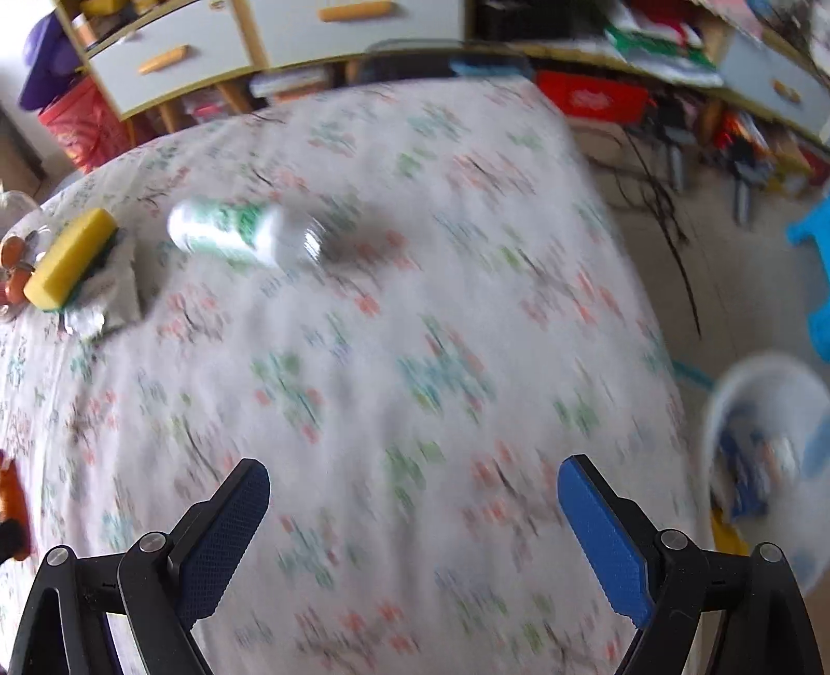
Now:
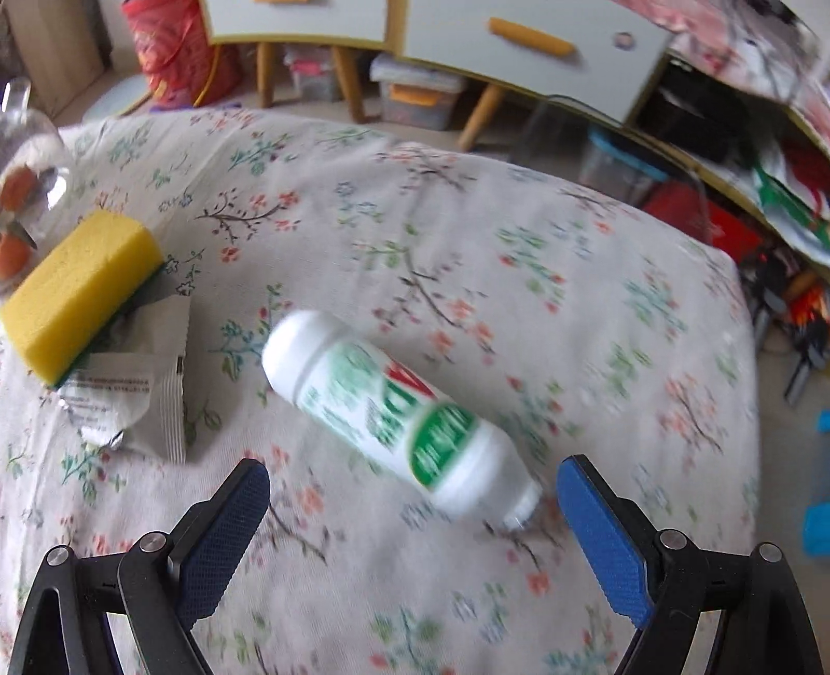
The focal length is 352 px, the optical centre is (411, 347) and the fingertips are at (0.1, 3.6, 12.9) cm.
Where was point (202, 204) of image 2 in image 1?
[135, 197]
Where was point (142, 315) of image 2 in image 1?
[109, 257]
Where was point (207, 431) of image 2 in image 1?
[152, 297]
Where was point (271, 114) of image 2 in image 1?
[167, 136]
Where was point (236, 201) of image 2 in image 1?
[155, 186]
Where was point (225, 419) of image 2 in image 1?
[162, 287]
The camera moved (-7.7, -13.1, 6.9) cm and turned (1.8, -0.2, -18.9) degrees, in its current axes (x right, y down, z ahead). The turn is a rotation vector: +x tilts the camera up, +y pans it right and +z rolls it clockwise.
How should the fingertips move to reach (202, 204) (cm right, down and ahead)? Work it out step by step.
In image 1: (135, 197)
Lens distortion: too large to triangulate
Depth by eye ≈ 18.4 cm
Right of the camera ≈ -13.5 cm
Down from the camera ≈ -9.2 cm
Offset = (right, down, depth) - fingertips = (-13.5, -9.2, 18.4) - (0.1, 3.6, 12.9) = (-13.6, -12.8, 5.5) cm
Between the fingers? no
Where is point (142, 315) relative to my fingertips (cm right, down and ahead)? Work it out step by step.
In image 1: (109, 257)
Lens distortion: too large to triangulate
Depth by eye ≈ 13.6 cm
Right of the camera ≈ -13.3 cm
Down from the camera ≈ -1.6 cm
Offset = (right, down, depth) - fingertips = (-13.3, -1.6, 13.6) - (0.1, 3.6, 12.9) = (-13.4, -5.2, 0.7) cm
Between the fingers? no
